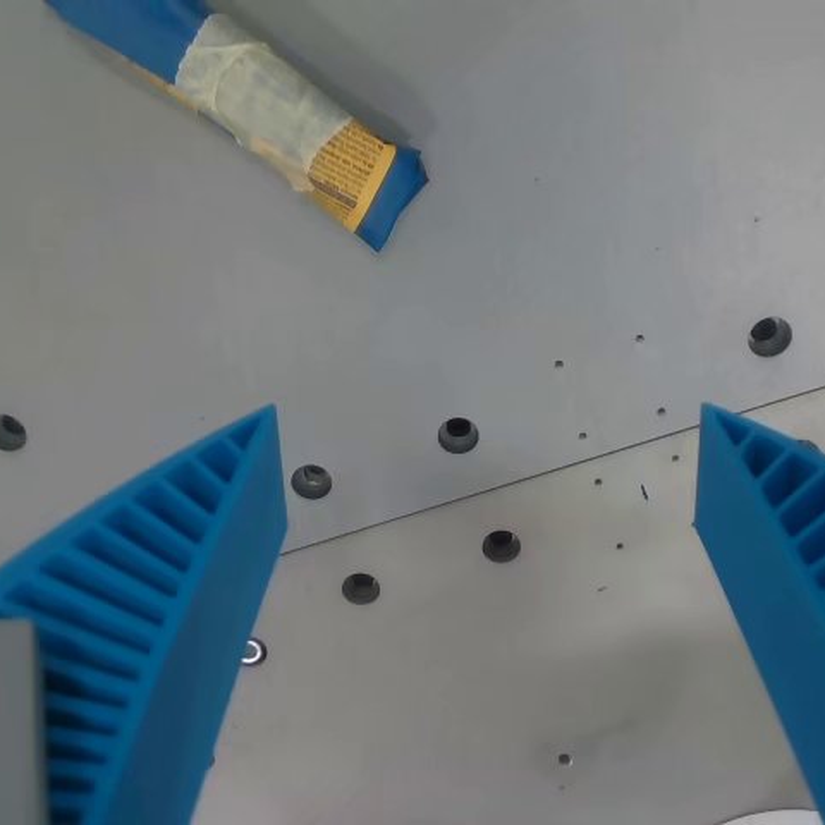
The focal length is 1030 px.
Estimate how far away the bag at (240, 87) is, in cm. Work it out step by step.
Real size ≈ 3.3 cm
Endpoints: (215, 123), (269, 48)
Size in pixels = √((269 − 215)² + (123 − 48)²) = 92 px
Depth = focal length × real size ÷ size in pixels = 1030 × 3.3 ÷ 92 = 36.9 cm
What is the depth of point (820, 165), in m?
0.41
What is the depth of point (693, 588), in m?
0.50
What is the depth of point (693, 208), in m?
0.42
